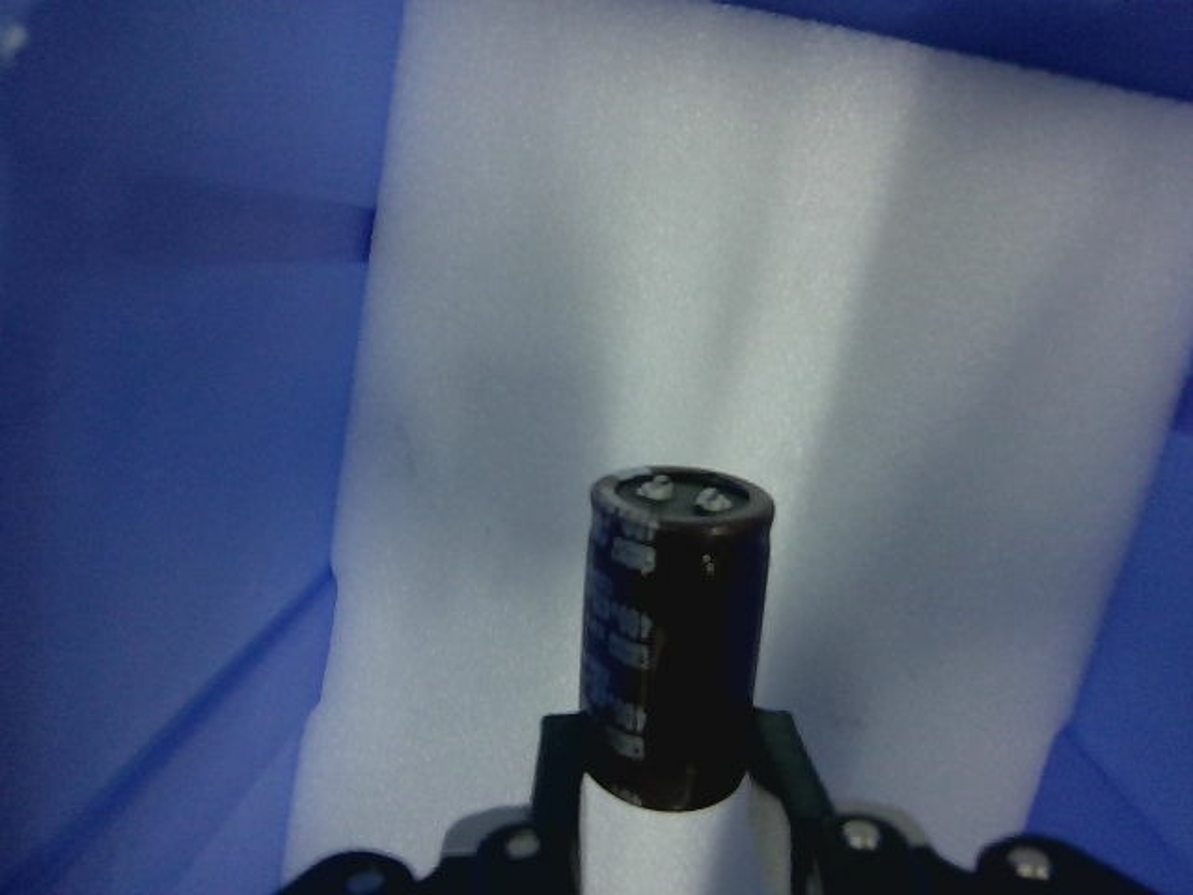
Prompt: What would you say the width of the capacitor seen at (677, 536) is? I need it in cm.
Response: Somewhere near 3.0 cm.

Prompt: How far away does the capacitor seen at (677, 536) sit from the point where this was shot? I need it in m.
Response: It's 0.136 m away.

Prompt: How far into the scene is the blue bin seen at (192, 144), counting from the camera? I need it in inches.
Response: Maybe 4.9 in.

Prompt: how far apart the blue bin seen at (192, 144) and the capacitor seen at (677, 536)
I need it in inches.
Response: I get 3.6 in.

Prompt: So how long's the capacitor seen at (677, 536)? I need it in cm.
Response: 5.8 cm or so.

